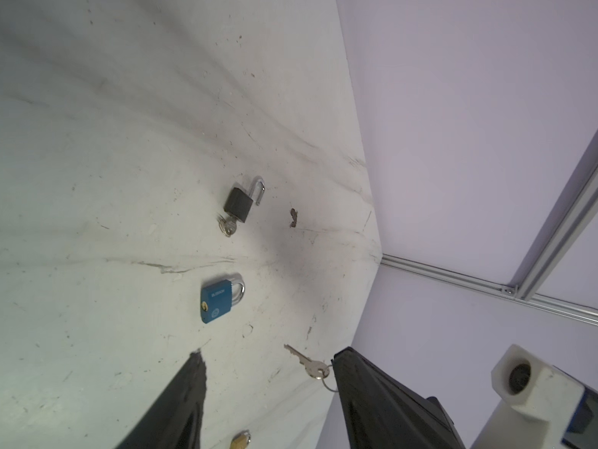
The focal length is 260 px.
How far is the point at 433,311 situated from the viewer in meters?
0.873

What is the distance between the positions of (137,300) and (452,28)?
528mm

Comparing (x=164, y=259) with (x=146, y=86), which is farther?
(x=164, y=259)

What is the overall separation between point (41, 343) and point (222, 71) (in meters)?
0.257

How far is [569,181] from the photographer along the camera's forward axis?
19.85 inches

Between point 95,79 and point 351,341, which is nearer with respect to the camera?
point 95,79

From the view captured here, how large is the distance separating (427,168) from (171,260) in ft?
1.875

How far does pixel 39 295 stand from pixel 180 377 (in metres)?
0.160

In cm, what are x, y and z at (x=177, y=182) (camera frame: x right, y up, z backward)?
(-11.4, 3.7, -23.1)

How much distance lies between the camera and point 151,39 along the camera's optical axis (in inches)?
7.52

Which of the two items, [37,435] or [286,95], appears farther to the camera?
[286,95]

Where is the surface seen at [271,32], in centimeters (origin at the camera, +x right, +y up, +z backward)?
(-3.3, 21.0, -29.8)

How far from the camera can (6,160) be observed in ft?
0.445

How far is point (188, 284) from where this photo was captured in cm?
26.1

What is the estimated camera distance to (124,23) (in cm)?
17.4

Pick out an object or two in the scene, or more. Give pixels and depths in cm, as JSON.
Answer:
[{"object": "desk", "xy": [76, 196], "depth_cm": 16.7}, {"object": "blue lock", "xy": [217, 301], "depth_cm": 28.1}]

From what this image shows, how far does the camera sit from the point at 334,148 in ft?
1.593

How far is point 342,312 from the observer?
2.292ft
